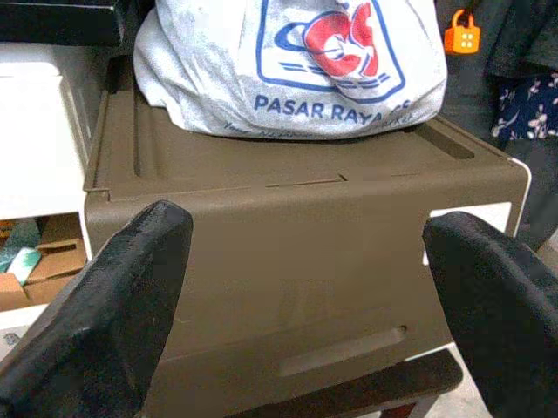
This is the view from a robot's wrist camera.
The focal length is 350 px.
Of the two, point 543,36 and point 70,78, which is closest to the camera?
Point 70,78.
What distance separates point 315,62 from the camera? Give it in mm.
329 millimetres.
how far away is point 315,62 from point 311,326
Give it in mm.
244 millimetres.
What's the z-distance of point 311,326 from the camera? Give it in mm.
309 millimetres.
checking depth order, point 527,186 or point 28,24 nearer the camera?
Point 28,24.
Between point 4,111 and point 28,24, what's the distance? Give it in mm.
82 millimetres.
